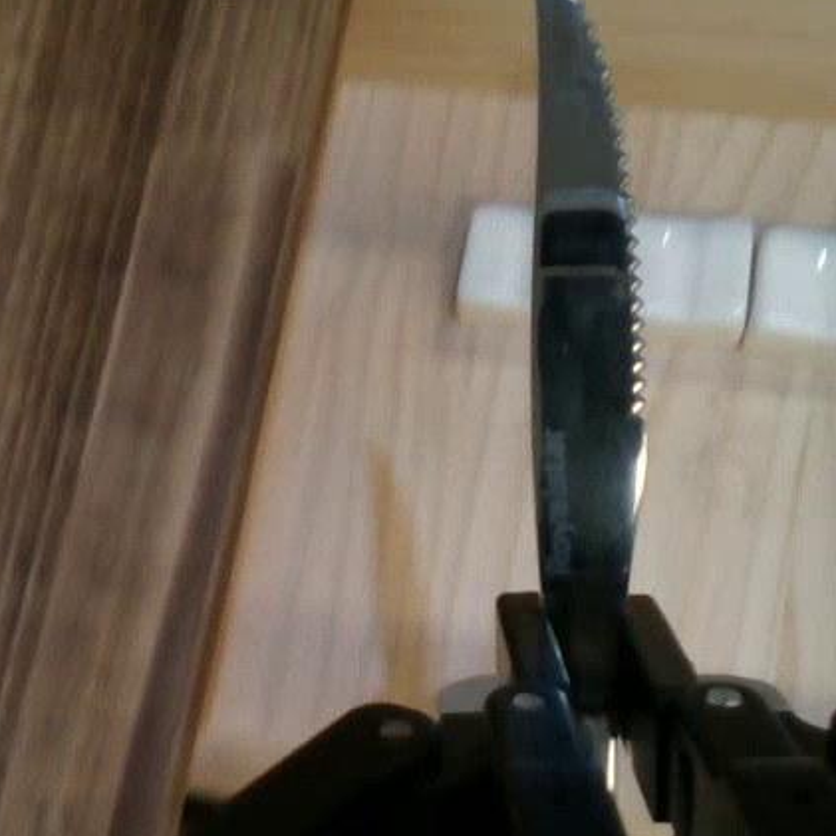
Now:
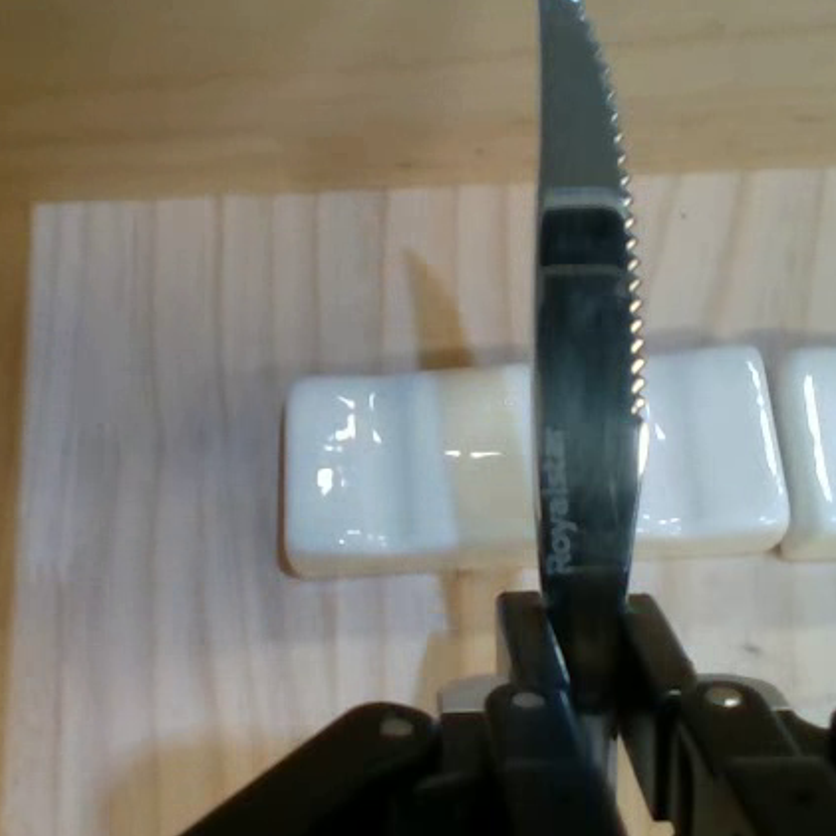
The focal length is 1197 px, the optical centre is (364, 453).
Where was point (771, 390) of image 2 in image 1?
[754, 247]
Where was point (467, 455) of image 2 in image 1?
hidden
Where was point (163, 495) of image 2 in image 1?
[389, 262]
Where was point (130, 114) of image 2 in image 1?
[414, 33]
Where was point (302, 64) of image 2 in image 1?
[517, 18]
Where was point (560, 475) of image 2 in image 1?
moved
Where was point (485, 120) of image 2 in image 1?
[617, 65]
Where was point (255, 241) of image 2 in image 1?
[468, 122]
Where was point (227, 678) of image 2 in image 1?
[409, 367]
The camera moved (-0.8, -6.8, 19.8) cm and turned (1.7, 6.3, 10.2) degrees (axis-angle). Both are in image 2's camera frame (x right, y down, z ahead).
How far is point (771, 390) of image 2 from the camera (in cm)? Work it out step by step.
Match in image 1: (754, 247)
Lens distortion: small
Corrected for the turn = (754, 247) rotated by (-1.7, -6.3, -10.2) degrees = (574, 236)
Parallax in x = 574 − 771 = -197 px
Pixels from centre = 574 − 364 = 210 px
Depth = (focal length × move right − pixels from centre × move ahead) ÷ parallax = (1197 × (-0.8) − 210 × 19.8) ÷ (-197) = (-957.6 − 4158) ÷ (-197) = -5115.6 ÷ (-197) = 26.0 cm
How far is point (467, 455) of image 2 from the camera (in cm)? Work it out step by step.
Match in image 1: hidden, so can't triangulate
Depth by eye ≈ 25.8 cm
